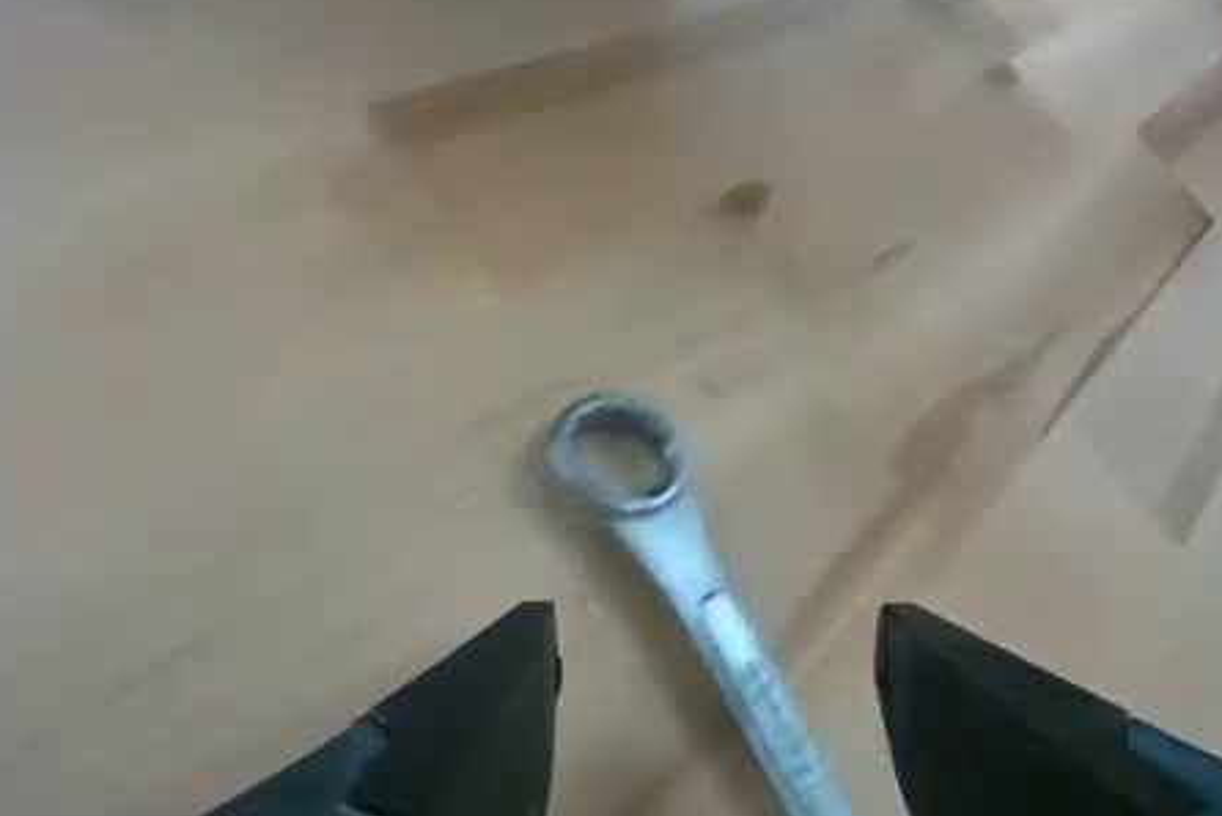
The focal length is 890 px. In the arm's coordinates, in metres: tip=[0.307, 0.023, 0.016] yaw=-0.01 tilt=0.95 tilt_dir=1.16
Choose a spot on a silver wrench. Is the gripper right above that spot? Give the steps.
Silver wrench: at (720, 636)
Where the gripper would land: (611, 696)
Error right in the picture ≈ 0.016 m
Error up in the picture ≈ 0.010 m
Picture right, in the arm's axes = (cos(yaw), sin(yaw)) = (cos(-0.01), sin(-0.01)) = (1.000, -0.010)
Picture up, in the arm's axes = (-sin(yaw), cos(yaw)) = (0.010, 1.000)
Move = error right * picture right + error up * picture up = 0.016 * (1.000, -0.010) + 0.010 * (0.010, 1.000) = (0.016, 0.010) m
Target = tip + move = (0.307, 0.023) + (0.016, 0.010) = (0.323, 0.033) m
Length of the move = sqrt(0.016^2 + 0.010^2) = 0.019 m
Lined up (within 0.02 m)? 0.019 < 0.02, so yes
